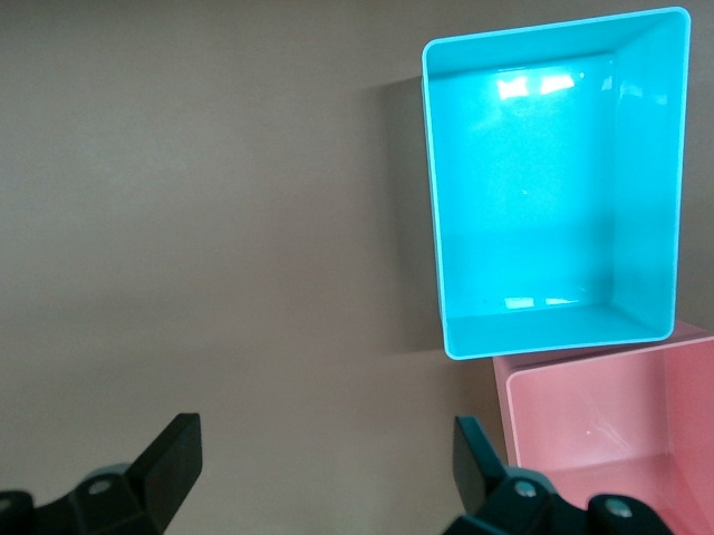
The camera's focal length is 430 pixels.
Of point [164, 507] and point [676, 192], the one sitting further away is point [676, 192].
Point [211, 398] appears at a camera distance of 0.586m.
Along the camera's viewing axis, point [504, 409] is 0.515m out.
